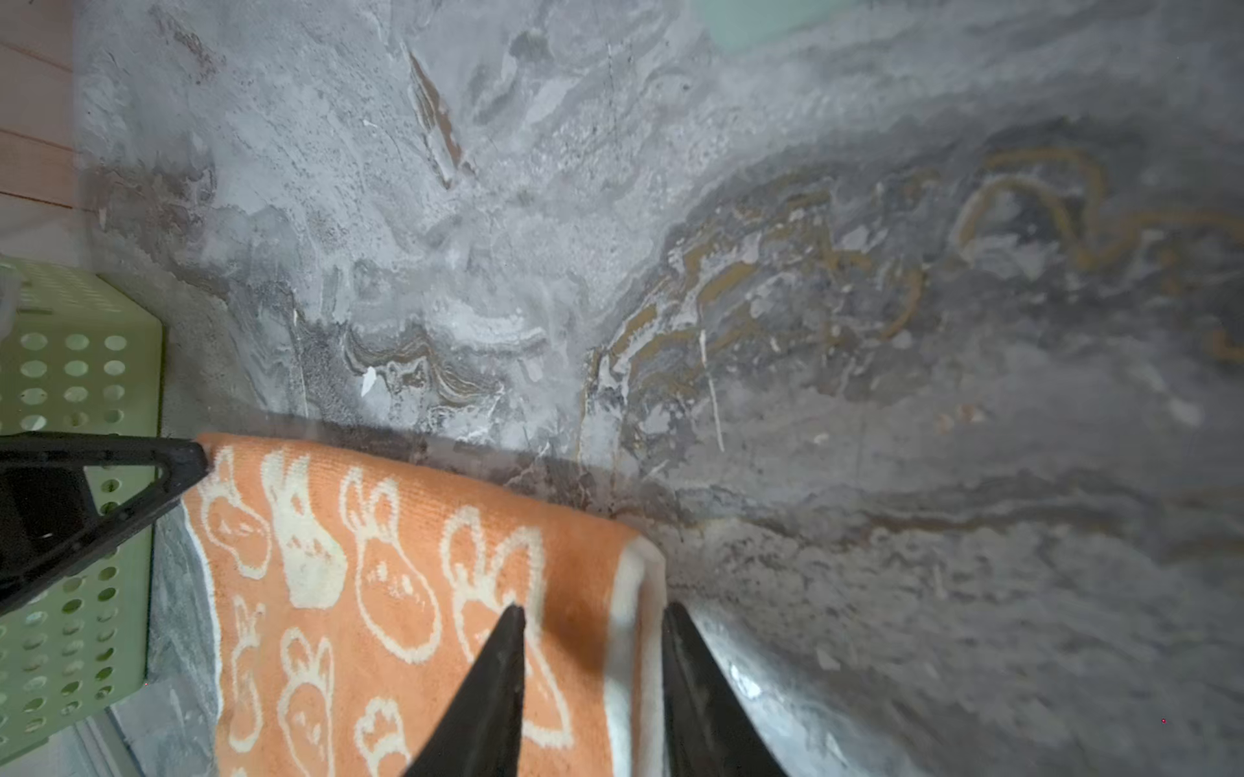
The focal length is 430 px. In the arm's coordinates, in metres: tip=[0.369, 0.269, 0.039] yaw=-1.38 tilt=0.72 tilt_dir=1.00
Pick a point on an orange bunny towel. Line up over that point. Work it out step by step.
Orange bunny towel: pixel (369, 559)
Spot straight below the gripper: (605, 613)
Error right in the image ≈ -0.103 m
Error up in the image ≈ -0.011 m (as if seen from straight overhead; perspective puts the point's pixel above the landing spot)
Image right, in the arm's axes = (cos(yaw), sin(yaw)) = (cos(-1.38), sin(-1.38)) = (0.190, -0.982)
Image up, in the arm's axes = (-sin(yaw), cos(yaw)) = (0.982, 0.190)
Move = error right * image right + error up * image up = -0.103 * (0.190, -0.982) + (-0.011) * (0.982, 0.190) = (-0.030, 0.099) m
New position = tip + move = (0.369, 0.269) + (-0.030, 0.099) = (0.339, 0.368) m
Distance to move = sqrt((-0.030)^2 + 0.099^2) = 0.103 m
Already lined up (within 0.02 m)? 0.103 >= 0.02, so no
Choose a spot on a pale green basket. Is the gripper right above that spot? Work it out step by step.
Pale green basket: pixel (84, 344)
Spot straight below the gripper: (605, 613)
Error right in the image ≈ -0.336 m
Error up in the image ≈ 0.072 m
Image right, in the arm's axes = (cos(yaw), sin(yaw)) = (cos(-1.38), sin(-1.38)) = (0.190, -0.982)
Image up, in the arm's axes = (-sin(yaw), cos(yaw)) = (0.982, 0.190)
Move = error right * image right + error up * image up = -0.336 * (0.190, -0.982) + 0.072 * (0.982, 0.190) = (0.007, 0.344) m
New position = tip + move = (0.369, 0.269) + (0.007, 0.344) = (0.376, 0.613) m
Distance to move = sqrt(0.007^2 + 0.344^2) = 0.344 m
Lined up (within 0.02 m)? 0.344 >= 0.02, so no
